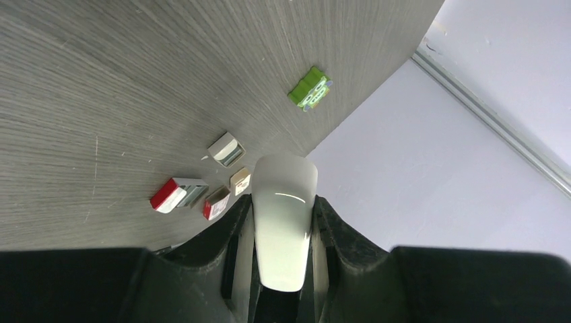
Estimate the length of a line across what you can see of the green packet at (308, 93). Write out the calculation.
Physical size ≈ 5.1 cm
Opposite edges: (297, 106), (325, 74)
Size in pixels = √((325 - 297)² + (106 - 74)²) = 43 px
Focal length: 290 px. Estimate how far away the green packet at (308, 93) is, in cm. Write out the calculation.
Distance from the camera = focal length · physical size / size in pixels = 290 · 5.1 / 43 = 34.4 cm
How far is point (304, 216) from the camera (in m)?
0.13
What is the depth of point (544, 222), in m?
0.75
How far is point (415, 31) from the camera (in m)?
0.62
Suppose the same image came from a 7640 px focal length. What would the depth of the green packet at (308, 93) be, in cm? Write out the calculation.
Distance from the camera = focal length · physical size / size in pixels = 7640 · 5.1 / 43 = 906.1 cm
